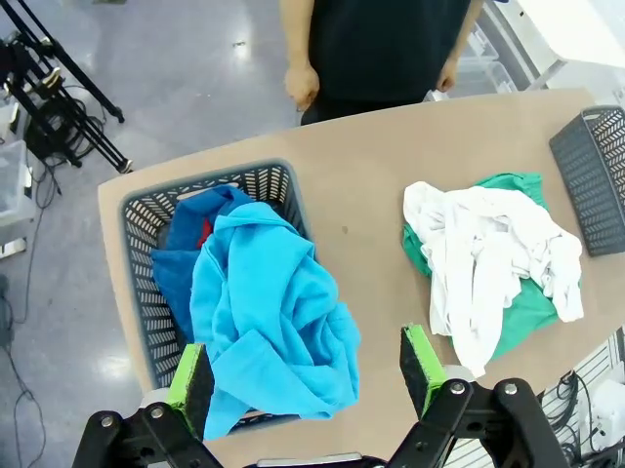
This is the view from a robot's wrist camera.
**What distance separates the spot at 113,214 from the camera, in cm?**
The distance from the camera to the spot at 113,214 is 50.9 centimeters.

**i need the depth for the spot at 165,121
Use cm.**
Relative to the camera, the spot at 165,121 sits at a depth of 147.4 centimeters.

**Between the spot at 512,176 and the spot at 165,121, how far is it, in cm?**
The distance from the spot at 165,121 to the spot at 512,176 is 144.4 centimeters.

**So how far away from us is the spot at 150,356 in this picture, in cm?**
From where the picture was taken, the spot at 150,356 is about 36.4 centimeters away.

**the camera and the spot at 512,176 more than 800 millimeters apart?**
No

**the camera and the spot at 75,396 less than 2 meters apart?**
Yes

